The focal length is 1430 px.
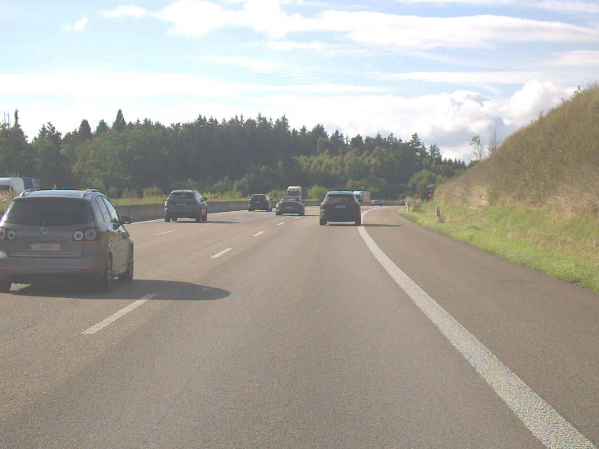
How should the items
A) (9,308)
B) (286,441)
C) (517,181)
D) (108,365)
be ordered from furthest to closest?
(517,181)
(9,308)
(108,365)
(286,441)

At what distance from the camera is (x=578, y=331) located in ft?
51.6

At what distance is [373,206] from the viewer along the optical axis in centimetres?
6553

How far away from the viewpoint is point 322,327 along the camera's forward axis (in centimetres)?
1612

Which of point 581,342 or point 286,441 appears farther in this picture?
point 581,342

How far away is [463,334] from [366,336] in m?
1.08

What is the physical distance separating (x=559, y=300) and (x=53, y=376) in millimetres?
10077

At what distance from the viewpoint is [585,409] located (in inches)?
398

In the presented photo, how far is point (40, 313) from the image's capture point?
1784 cm

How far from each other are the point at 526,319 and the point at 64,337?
5575mm

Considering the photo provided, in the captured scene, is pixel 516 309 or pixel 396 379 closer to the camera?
pixel 396 379

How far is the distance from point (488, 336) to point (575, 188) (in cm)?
3550

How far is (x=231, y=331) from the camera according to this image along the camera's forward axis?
15.8m

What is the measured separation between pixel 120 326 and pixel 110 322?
52 cm

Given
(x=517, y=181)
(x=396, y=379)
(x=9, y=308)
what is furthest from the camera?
(x=517, y=181)

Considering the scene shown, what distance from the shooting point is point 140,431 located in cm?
924

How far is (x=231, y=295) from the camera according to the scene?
20892 mm

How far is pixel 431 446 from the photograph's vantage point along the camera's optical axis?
28.4 feet

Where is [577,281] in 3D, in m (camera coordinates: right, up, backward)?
(4.77, -0.97, -24.46)

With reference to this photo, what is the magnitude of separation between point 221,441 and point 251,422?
77cm

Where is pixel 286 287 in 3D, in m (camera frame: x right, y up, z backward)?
(-0.21, -0.99, -22.64)

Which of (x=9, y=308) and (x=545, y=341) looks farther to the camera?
(x=9, y=308)

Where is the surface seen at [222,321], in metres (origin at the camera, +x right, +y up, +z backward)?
(-0.91, -1.14, -16.94)
